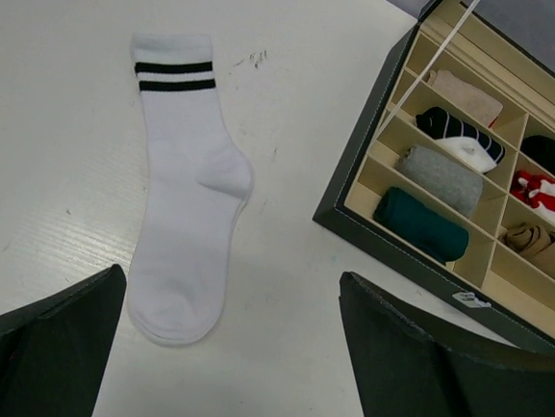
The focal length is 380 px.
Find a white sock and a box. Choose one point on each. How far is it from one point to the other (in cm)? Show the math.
White sock: at (201, 177), depth ~ 34.3 cm
Box: at (507, 293), depth ~ 42.5 cm
Difference across the image ~ 35.9 cm
Depth difference = 42.5 - 34.3 = 8.2 cm
Total distance = sqrt(difference across the image**2 + depth difference**2) = sqrt(35.9**2 + 8.2**2) = 36.8 cm
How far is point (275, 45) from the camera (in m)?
0.401
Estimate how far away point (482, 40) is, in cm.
40.9
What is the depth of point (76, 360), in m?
0.109
